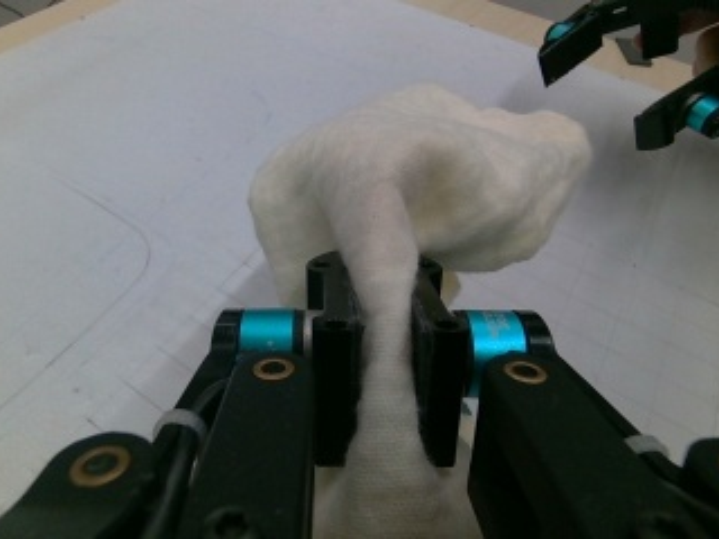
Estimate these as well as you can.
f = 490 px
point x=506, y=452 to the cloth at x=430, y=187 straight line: 7.4 centimeters
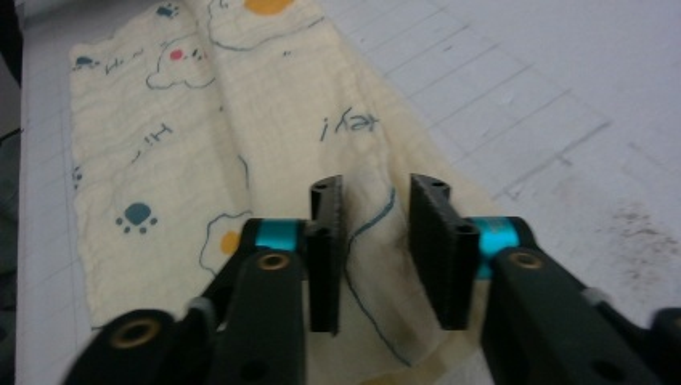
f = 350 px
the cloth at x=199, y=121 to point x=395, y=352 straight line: 14.9 centimeters
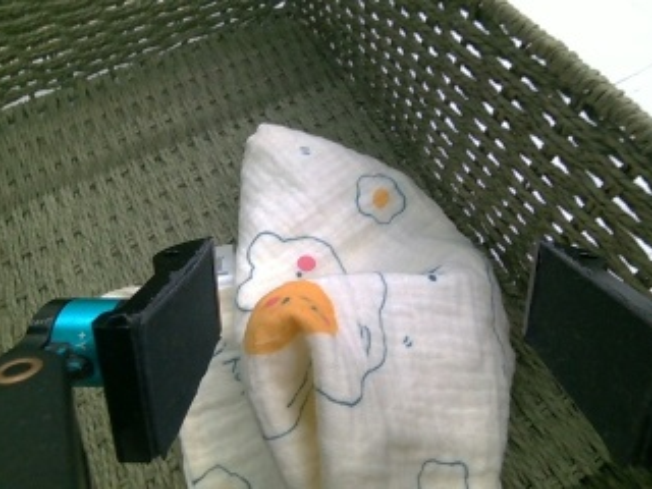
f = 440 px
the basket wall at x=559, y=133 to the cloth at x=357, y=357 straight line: 10.5 centimeters
